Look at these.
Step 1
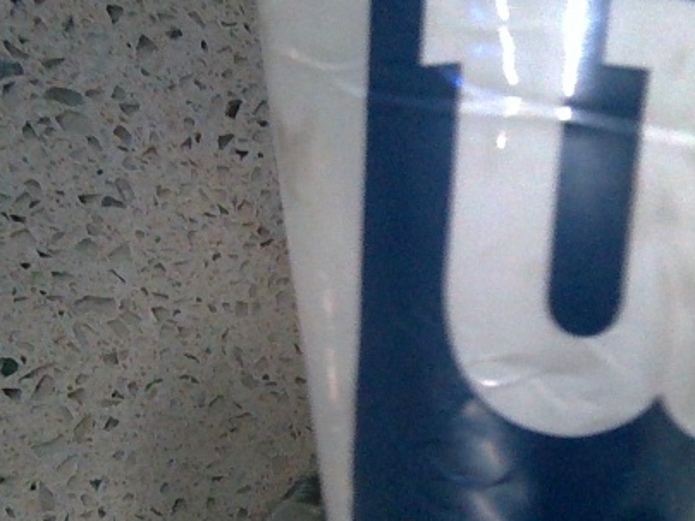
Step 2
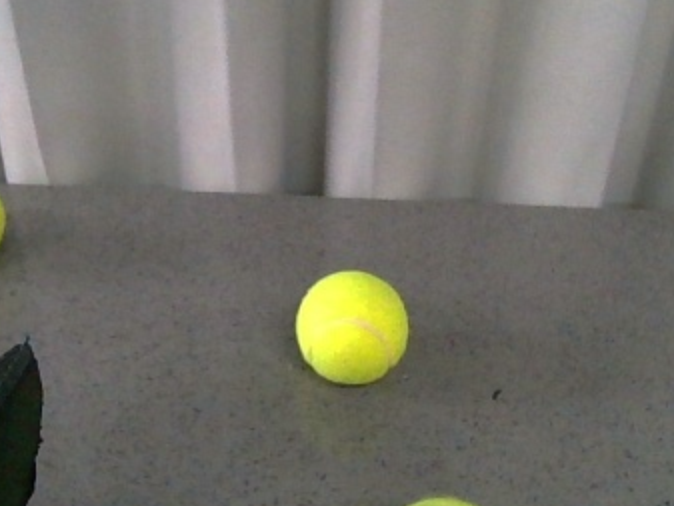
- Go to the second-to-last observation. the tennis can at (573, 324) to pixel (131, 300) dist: 7.7 cm
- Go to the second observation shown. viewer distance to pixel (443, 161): 70.1 cm
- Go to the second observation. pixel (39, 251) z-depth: 60.4 cm
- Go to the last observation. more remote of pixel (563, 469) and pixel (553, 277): Pixel (553, 277)
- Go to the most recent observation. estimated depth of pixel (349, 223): 66.2 cm
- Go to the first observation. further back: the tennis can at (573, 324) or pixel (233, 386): Pixel (233, 386)
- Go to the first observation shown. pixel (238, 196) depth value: 12.0 cm
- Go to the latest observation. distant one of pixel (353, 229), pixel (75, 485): Pixel (353, 229)
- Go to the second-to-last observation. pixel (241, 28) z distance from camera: 11.9 cm
